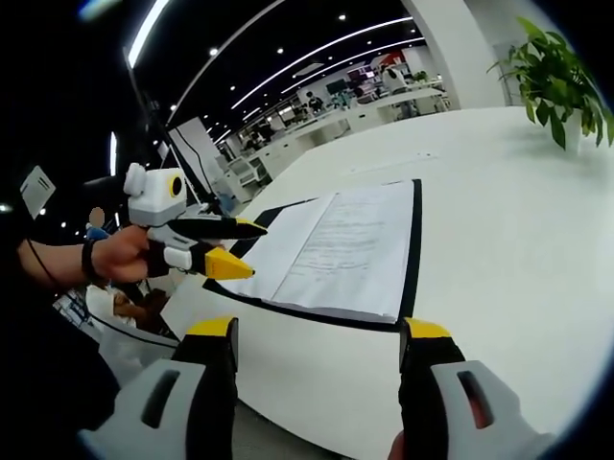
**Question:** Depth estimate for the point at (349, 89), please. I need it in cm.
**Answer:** 443.7 cm

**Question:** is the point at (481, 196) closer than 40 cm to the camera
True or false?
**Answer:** True

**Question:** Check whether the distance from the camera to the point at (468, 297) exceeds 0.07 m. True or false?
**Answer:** True

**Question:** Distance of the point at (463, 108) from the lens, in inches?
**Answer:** 63.8 in

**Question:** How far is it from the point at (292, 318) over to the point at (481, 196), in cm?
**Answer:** 35.8 cm

